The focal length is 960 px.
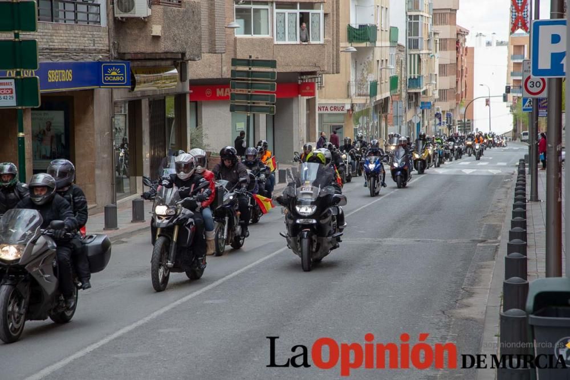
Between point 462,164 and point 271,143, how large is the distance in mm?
10637

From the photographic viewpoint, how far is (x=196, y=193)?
12289 mm

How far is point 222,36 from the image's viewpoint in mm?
32531

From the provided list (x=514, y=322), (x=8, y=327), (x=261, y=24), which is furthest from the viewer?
(x=261, y=24)

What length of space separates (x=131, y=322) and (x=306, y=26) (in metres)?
33.4

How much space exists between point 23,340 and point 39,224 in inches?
42.9

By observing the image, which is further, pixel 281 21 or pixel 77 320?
pixel 281 21

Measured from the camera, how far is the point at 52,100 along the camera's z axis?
22484 mm

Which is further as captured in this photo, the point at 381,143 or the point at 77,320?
the point at 381,143

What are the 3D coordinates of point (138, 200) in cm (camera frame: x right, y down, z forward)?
(-304, 23, 1998)

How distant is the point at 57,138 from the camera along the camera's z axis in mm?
22469

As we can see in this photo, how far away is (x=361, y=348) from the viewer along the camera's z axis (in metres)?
8.53

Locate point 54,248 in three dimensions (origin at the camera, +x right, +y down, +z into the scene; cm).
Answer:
(-221, 56, 923)

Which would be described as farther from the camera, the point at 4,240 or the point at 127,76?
the point at 127,76

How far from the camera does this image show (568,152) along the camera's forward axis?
7359 millimetres

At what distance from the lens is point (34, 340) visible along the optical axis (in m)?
8.96

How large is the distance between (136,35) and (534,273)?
15.0m

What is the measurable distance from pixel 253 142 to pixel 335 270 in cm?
3042

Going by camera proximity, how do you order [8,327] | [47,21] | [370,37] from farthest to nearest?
[370,37]
[47,21]
[8,327]

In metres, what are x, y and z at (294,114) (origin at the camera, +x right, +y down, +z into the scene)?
(0.45, -3.63, 46.34)

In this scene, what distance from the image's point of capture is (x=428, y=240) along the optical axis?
17.0 m

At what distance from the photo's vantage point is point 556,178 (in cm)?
1027

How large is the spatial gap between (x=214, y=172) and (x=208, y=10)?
55.4ft
